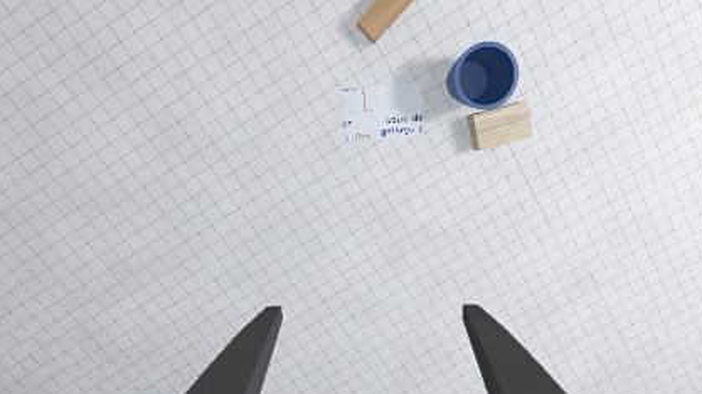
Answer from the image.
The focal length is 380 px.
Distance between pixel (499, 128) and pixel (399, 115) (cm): 10cm
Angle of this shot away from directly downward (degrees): 12°
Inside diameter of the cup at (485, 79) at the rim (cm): 5cm
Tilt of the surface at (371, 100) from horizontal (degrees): 0°
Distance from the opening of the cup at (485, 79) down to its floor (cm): 5cm
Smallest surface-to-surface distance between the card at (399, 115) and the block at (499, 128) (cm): 5cm
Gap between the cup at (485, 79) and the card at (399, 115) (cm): 3cm
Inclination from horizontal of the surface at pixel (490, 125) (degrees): 0°
